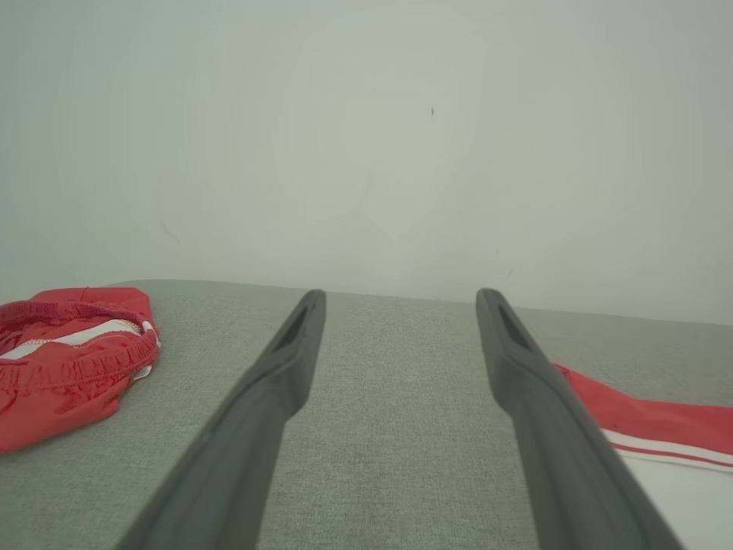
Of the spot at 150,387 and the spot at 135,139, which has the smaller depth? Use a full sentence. Of the spot at 135,139 and the spot at 150,387, the one nearer the lens is the spot at 150,387.
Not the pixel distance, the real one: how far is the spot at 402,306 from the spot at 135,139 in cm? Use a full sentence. The real-world distance between the spot at 402,306 and the spot at 135,139 is approximately 48.1 cm.
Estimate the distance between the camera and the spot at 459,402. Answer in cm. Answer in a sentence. The distance from the camera to the spot at 459,402 comes out to 29.9 cm.
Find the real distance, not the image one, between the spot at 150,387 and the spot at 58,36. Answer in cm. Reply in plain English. Straight-line distance, the spot at 150,387 to the spot at 58,36: 55.9 cm.
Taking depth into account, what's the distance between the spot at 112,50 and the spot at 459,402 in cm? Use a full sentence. The segment joining the spot at 112,50 and the spot at 459,402 has a length of 65.8 cm.
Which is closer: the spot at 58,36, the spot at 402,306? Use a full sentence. Of the spot at 58,36 and the spot at 402,306, nearest the camera position is the spot at 402,306.
